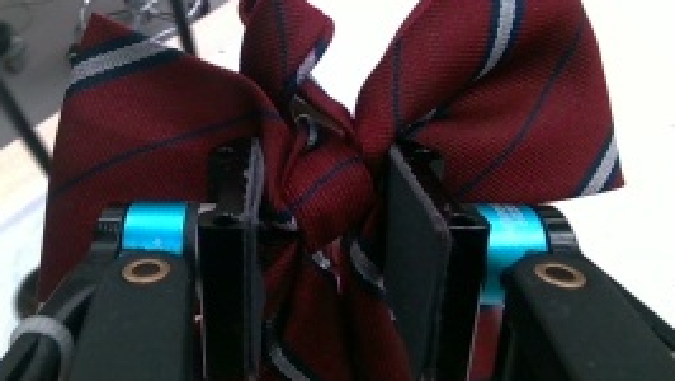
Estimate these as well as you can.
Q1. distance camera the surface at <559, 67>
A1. 98 mm

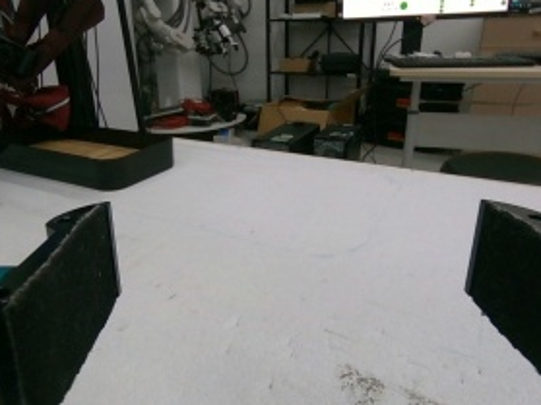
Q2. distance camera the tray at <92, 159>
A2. 363 mm

